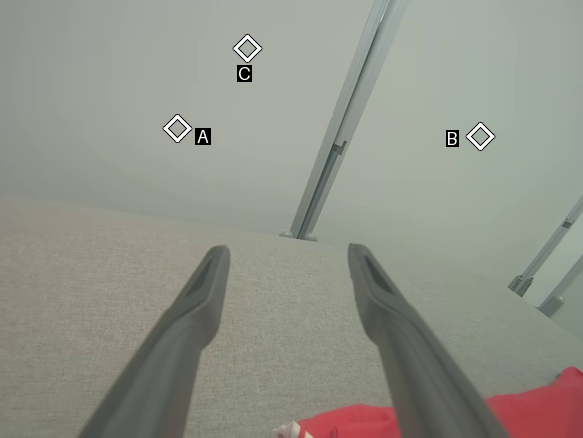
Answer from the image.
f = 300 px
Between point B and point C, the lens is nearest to point C.
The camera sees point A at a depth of 58.9cm.
